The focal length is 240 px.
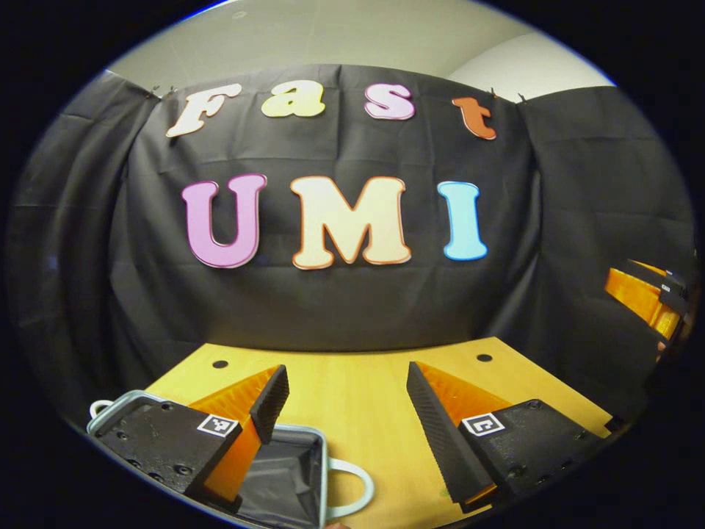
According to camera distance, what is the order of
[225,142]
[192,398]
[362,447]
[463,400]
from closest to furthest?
[463,400] → [362,447] → [192,398] → [225,142]

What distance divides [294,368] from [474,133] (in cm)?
110.6

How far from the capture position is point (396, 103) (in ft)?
2.11

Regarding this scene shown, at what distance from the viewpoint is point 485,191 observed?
67.5cm

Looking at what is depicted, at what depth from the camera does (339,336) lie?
70.7 centimetres

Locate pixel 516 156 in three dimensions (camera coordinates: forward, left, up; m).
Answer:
(0.644, -0.627, 0.475)

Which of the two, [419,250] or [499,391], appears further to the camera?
[419,250]

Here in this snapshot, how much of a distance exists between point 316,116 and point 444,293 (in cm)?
76.1

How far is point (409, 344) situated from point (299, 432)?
52.0cm

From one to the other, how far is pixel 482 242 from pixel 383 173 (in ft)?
1.31

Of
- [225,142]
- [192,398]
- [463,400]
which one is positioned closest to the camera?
[463,400]

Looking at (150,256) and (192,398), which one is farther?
(150,256)

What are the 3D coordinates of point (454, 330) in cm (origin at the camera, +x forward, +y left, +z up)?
(72.0, -35.1, -25.5)

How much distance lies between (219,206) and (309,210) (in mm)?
286

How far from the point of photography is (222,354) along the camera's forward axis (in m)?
0.65

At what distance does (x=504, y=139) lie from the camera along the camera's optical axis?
2.154 feet

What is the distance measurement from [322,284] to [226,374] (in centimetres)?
42.0

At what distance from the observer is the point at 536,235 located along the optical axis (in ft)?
2.21

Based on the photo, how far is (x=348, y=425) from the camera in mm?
374

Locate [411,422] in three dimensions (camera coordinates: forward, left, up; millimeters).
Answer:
(371, -124, -367)

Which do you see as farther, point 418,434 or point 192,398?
point 192,398

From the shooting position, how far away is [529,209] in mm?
667

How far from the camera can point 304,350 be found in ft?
2.34
